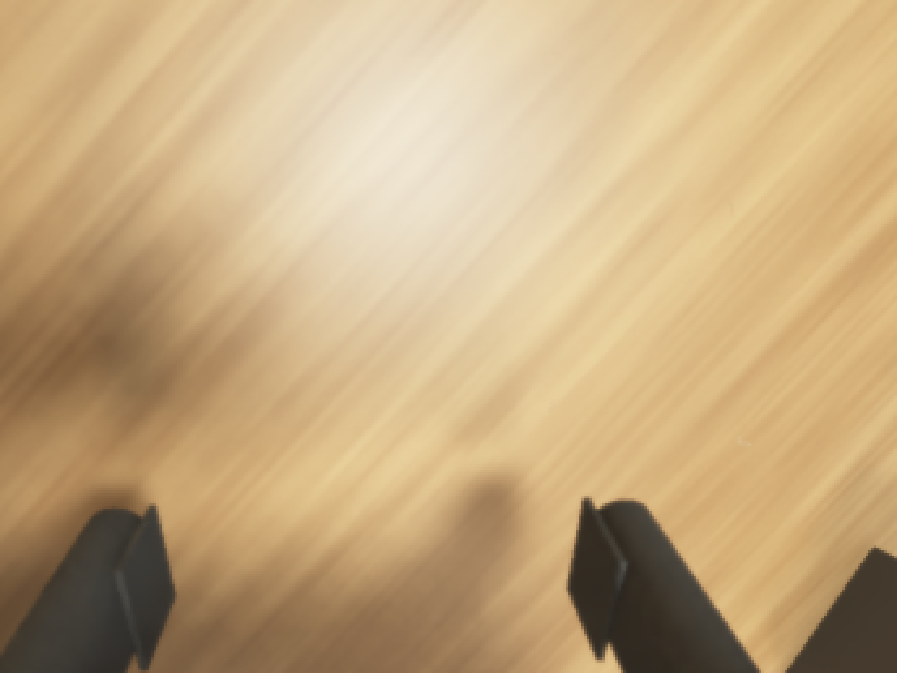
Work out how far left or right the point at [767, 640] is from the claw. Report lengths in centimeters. Right by 10 cm.
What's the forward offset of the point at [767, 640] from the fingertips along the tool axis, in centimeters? About 3 cm.
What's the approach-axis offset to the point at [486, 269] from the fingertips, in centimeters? About 4 cm.
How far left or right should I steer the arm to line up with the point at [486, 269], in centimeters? Right by 2 cm.
